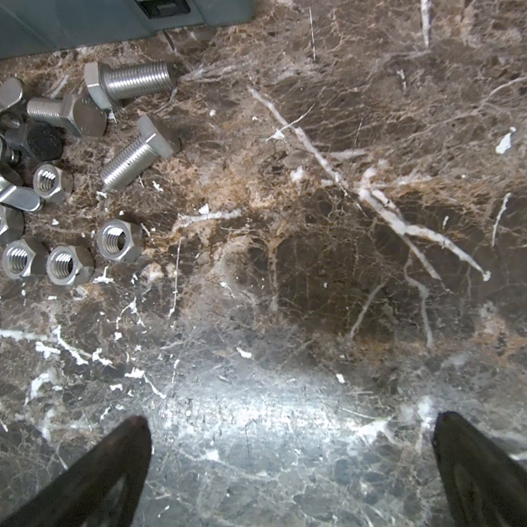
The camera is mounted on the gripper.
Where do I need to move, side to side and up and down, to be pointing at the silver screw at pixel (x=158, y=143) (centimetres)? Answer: Left 8.0 cm; up 6.8 cm
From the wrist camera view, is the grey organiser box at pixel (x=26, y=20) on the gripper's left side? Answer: Yes
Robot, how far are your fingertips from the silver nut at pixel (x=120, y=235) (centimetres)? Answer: 16.5 cm
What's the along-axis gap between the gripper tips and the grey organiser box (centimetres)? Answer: 16.1 cm
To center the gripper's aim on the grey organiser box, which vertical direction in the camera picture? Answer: Up
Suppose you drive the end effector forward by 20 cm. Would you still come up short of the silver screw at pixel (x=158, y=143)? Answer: No
